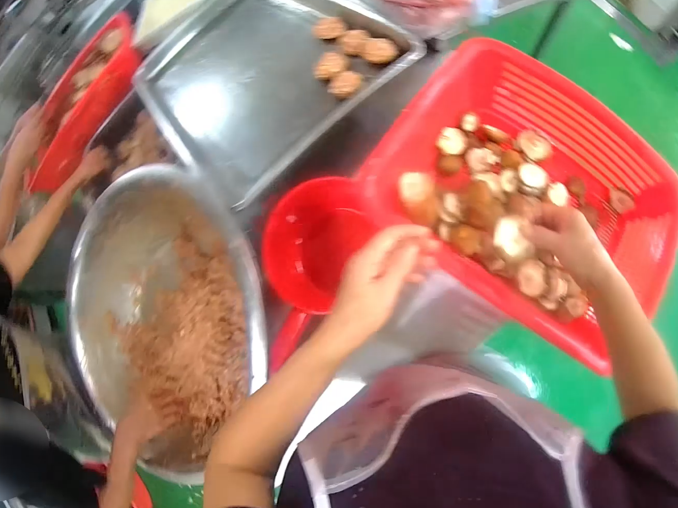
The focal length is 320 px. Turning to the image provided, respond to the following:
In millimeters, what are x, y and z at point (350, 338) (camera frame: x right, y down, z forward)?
(9, 73, 270)

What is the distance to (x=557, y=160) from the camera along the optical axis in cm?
46.9

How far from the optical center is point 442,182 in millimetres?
499

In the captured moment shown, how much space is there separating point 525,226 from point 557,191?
0.227m

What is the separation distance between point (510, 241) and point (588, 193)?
1.098 ft

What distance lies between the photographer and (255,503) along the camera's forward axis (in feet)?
0.690

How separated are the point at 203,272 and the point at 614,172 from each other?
0.803 metres

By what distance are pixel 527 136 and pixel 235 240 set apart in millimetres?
523

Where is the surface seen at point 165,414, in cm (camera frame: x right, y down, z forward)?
(-32.2, 26.8, 45.0)

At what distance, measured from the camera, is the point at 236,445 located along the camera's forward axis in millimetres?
256

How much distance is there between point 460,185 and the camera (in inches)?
19.46

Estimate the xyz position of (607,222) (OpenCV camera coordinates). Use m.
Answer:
(0.508, -0.072, 0.447)

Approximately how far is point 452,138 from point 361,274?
34.3 centimetres

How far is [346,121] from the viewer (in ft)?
1.815

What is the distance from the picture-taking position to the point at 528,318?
1.143 ft

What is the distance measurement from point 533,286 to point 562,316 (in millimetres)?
74

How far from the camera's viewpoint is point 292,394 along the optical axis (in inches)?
10.62

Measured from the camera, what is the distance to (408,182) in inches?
17.65
